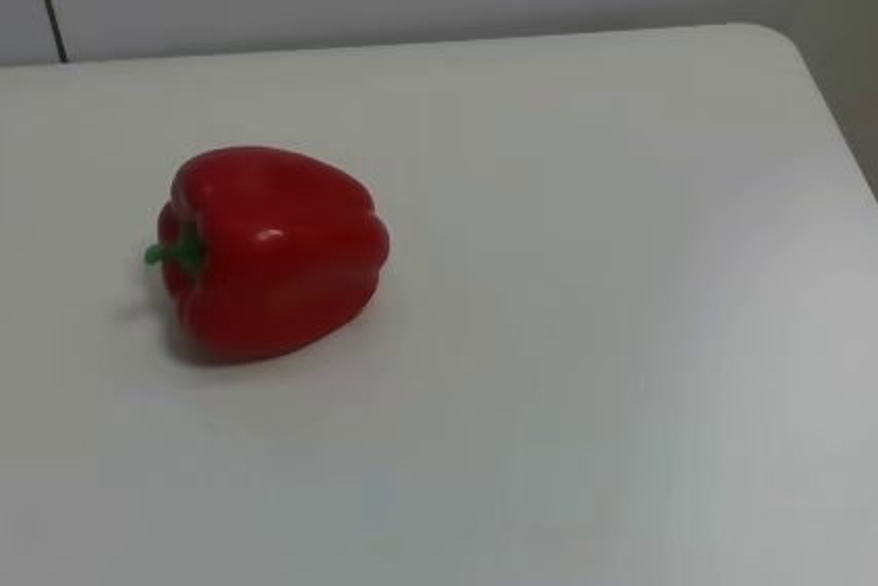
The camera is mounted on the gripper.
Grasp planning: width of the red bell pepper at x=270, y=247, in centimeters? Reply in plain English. The red bell pepper at x=270, y=247 has a width of 9.0 centimetres.
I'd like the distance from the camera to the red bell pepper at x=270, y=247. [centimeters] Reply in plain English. The camera sees the red bell pepper at x=270, y=247 at a depth of 48.3 centimetres.
